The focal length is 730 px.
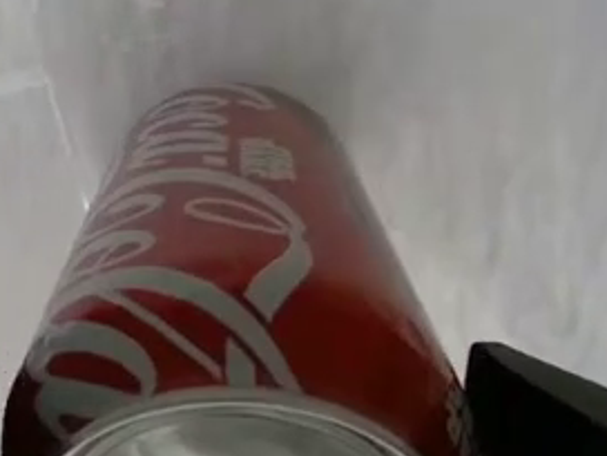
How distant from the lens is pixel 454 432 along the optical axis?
0.306ft

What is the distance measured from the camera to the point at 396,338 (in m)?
0.09

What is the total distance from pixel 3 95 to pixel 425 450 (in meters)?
0.14

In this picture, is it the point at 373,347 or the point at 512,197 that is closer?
the point at 373,347

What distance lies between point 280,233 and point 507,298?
13.3 centimetres

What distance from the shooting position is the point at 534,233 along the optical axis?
0.694 ft

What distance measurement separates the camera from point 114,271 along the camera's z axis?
0.09 meters

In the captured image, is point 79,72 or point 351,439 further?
point 79,72

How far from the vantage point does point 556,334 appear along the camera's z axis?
0.23m

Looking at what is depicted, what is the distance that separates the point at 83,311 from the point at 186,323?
14 mm

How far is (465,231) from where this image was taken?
0.21 m

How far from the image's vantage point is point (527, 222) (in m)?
0.21

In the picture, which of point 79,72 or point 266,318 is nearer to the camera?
point 266,318

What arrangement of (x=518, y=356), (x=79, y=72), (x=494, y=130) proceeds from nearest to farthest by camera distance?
(x=518, y=356), (x=79, y=72), (x=494, y=130)

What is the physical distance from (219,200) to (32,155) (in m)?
0.10

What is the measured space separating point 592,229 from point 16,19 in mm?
161

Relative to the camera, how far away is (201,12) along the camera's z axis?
0.575 feet

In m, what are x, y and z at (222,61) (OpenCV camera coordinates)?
(-0.021, -0.041, 0.181)

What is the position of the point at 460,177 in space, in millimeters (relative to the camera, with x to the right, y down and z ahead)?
(40, -13, 202)

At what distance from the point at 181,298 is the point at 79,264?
0.02 m

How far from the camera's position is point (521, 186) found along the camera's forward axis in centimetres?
20.5

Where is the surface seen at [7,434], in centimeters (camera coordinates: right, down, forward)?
(-3.7, 2.6, 8.4)

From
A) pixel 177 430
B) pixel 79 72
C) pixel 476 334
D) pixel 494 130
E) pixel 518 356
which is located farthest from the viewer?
pixel 476 334
